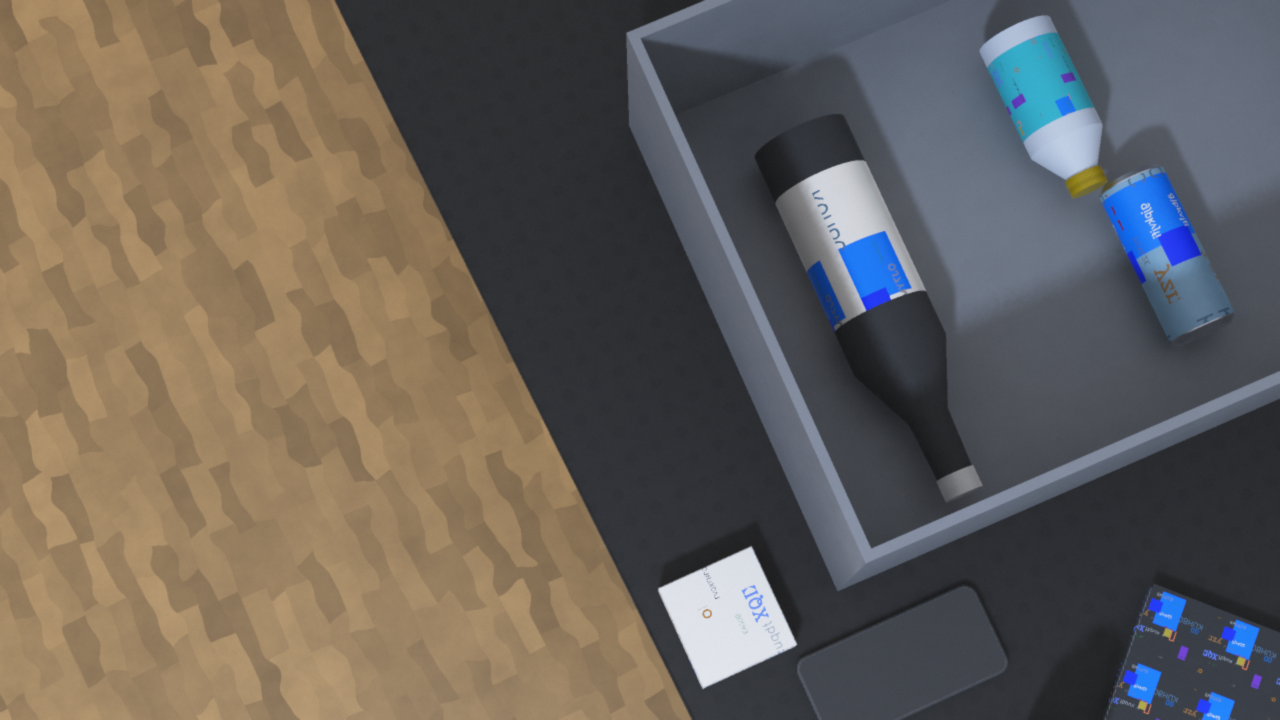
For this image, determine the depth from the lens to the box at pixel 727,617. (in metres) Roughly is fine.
Maybe 1.6 m.

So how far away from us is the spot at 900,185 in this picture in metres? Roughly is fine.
It's 1.7 m away.

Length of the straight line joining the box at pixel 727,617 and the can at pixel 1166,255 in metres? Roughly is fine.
Around 0.4 m, point to point.

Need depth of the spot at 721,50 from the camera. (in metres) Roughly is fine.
Roughly 1.6 m.

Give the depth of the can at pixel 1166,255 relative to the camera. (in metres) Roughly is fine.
Approximately 1.7 m.

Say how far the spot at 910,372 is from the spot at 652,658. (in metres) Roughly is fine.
Somewhere around 0.8 m.

